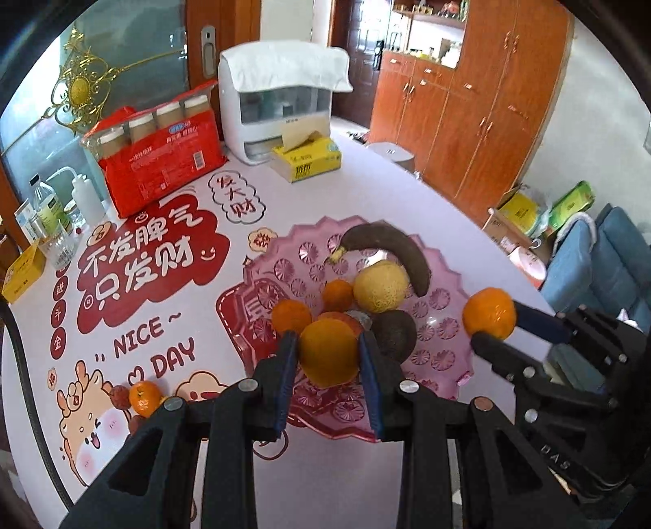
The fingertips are 167 millimetres off the work surface.
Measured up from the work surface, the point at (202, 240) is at 0 millimetres.
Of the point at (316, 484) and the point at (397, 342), the point at (316, 484) is lower.
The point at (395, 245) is 74 millimetres above the work surface.
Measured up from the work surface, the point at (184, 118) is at 155 millimetres.
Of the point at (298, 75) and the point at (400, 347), the point at (400, 347) is lower.
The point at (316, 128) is 97 millimetres above the work surface.
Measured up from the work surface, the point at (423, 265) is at 67 millimetres.
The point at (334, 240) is 49 millimetres above the work surface.
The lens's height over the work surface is 292 millimetres.
